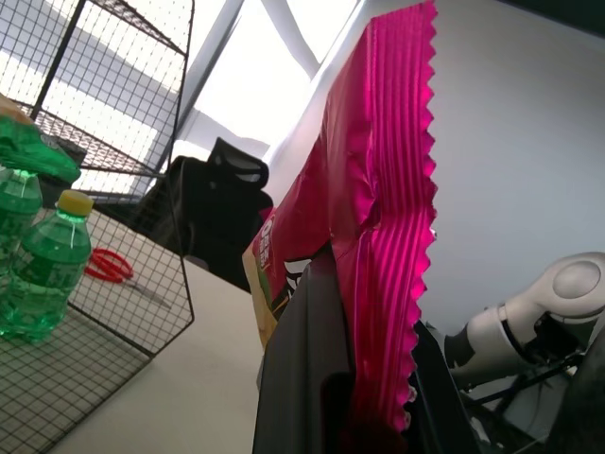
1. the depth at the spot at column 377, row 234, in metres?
0.066
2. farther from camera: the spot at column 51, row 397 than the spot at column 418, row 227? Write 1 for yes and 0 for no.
1
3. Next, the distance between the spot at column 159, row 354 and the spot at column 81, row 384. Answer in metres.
0.112
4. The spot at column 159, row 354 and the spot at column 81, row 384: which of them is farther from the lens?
spot at column 159, row 354
